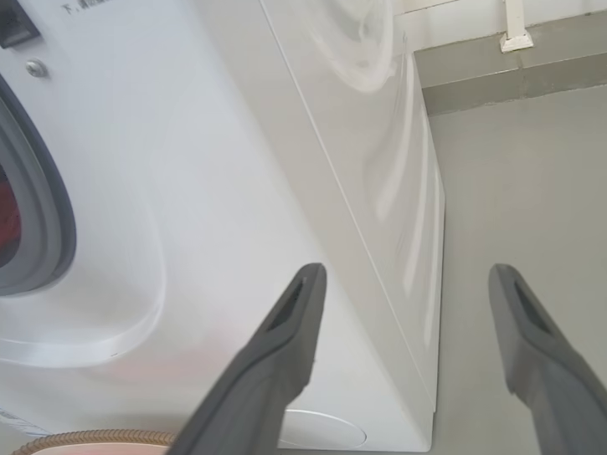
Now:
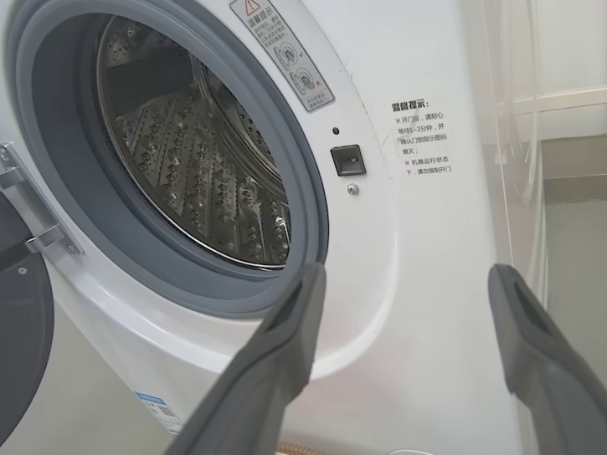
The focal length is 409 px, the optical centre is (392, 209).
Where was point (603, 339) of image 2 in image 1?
[500, 245]
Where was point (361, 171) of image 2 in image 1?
[31, 34]
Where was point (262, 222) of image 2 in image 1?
hidden
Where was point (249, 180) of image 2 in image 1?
hidden
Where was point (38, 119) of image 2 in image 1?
out of view
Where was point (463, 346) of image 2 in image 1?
[274, 281]
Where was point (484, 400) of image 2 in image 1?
[327, 342]
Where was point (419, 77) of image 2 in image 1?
out of view
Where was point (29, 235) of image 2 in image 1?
out of view
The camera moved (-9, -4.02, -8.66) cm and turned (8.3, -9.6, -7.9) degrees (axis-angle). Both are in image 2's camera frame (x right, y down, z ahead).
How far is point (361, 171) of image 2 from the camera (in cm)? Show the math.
In image 1: (31, 34)
Lens distortion: too large to triangulate
Depth ≈ 28.2 cm
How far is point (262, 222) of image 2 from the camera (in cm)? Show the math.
In image 1: hidden, so can't triangulate
Depth ≈ 70.3 cm
